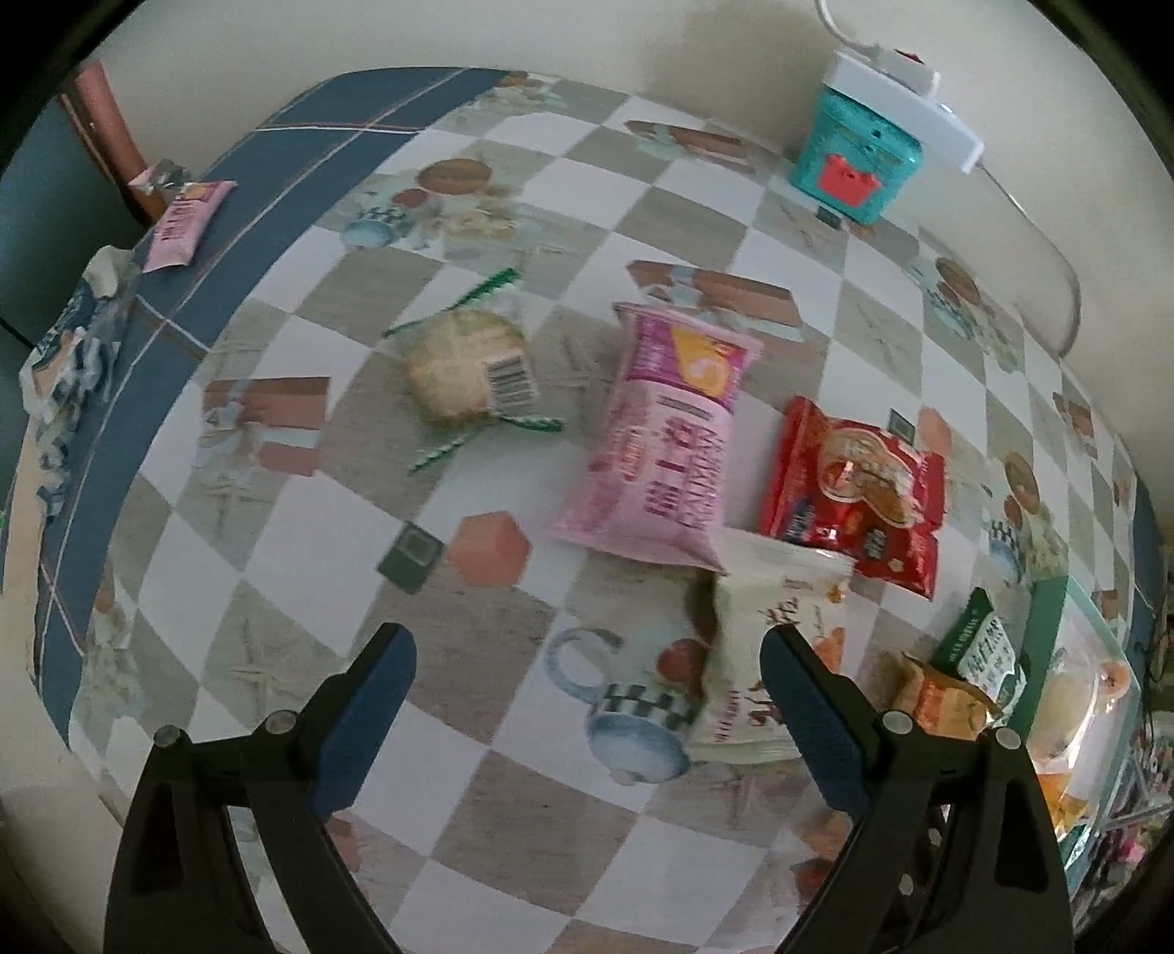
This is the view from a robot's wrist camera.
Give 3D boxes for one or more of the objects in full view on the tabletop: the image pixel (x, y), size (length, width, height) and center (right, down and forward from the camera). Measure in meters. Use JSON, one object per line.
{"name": "red snack packet", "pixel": [857, 489], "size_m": [0.080, 0.066, 0.040], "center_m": [0.116, 0.005, 0.164]}

